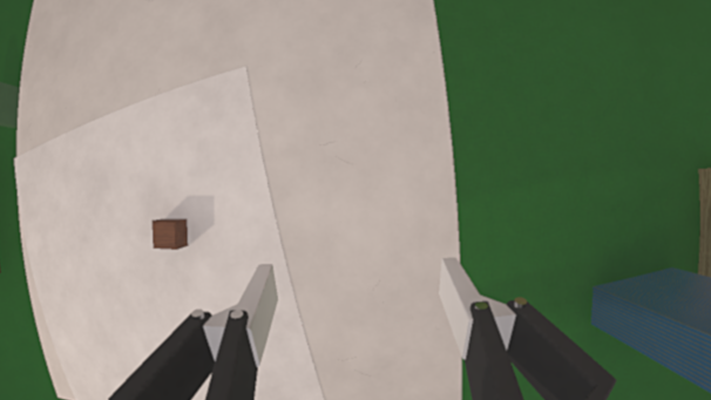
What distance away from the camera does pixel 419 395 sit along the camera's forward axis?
434mm

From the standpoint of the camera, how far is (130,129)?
1.399 feet

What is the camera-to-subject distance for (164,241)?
15.56 inches

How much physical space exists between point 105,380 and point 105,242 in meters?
0.222

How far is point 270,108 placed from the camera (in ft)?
1.399

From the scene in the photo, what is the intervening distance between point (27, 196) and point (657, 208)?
213.2 centimetres

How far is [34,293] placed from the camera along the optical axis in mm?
434

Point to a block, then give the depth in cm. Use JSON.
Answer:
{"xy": [169, 234], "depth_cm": 39.5}

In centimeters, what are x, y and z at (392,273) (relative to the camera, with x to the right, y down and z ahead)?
(4.3, 8.7, 43.0)

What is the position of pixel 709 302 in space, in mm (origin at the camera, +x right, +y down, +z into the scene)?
(1260, 361, 868)

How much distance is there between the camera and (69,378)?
0.436m

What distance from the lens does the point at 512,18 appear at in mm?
1330

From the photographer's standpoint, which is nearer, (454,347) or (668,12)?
(454,347)

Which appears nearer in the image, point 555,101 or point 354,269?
point 354,269

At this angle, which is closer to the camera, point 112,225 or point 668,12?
point 112,225

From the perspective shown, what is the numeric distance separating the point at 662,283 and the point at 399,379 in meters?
1.458

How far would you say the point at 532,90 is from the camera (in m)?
1.337

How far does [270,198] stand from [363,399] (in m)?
0.280
